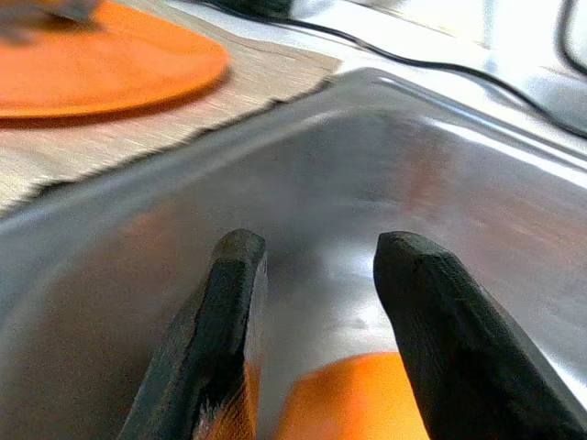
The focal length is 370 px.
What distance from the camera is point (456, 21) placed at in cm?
36.4

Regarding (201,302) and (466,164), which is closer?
(201,302)

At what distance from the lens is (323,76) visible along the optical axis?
0.946 ft

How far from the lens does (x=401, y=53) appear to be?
385 millimetres

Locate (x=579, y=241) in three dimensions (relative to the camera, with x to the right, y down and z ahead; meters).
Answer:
(0.216, 0.022, 0.273)

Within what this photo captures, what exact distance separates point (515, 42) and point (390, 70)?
0.115 metres

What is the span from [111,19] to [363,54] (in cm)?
23.8

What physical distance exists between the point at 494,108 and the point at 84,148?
1.085ft

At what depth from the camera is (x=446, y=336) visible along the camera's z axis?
0.213 feet

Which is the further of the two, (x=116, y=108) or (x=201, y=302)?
(x=116, y=108)

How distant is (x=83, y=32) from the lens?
0.274m

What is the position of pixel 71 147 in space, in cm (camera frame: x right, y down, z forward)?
(-9.9, -3.0, 16.8)

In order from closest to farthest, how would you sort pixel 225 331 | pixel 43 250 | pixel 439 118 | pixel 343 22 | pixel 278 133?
pixel 225 331 < pixel 43 250 < pixel 278 133 < pixel 439 118 < pixel 343 22

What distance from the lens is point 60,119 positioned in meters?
0.187

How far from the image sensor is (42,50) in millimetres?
238

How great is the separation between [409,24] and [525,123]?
15.9 centimetres

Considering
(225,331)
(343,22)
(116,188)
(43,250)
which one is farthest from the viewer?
(343,22)

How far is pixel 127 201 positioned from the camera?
0.157 m

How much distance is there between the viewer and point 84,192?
0.149 meters

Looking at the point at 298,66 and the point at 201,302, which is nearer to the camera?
the point at 201,302

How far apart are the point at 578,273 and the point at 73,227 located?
33.7 cm

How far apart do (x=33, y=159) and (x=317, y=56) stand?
239mm

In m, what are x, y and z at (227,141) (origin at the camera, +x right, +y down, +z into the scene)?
(-0.035, -0.040, 0.205)
